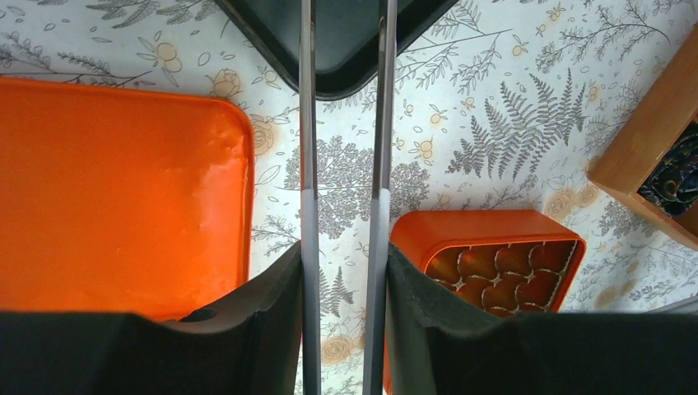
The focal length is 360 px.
Would the orange compartment box at (502, 255) be left of centre in a horizontally flipped copy of this image? Answer in JSON.

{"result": "yes"}

Would the orange compartment box at (502, 255) have to move rightward in the picture to reach its centre? Answer in JSON.

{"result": "no"}

